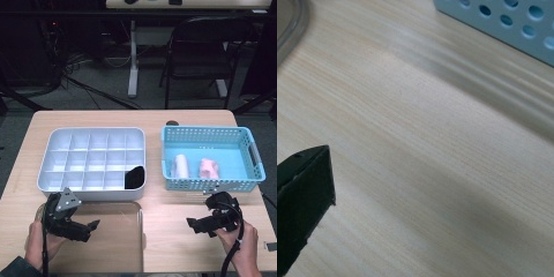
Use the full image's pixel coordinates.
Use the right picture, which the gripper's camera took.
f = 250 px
[INFO] the surface at (366, 51) depth value: 18.8 centimetres
[INFO] the surface at (327, 16) depth value: 20.3 centimetres
[INFO] the surface at (344, 190) depth value: 16.2 centimetres
[INFO] the surface at (434, 111) depth value: 16.6 centimetres
[INFO] the surface at (293, 178) depth value: 6.7 centimetres
[INFO] the surface at (312, 247) depth value: 15.5 centimetres
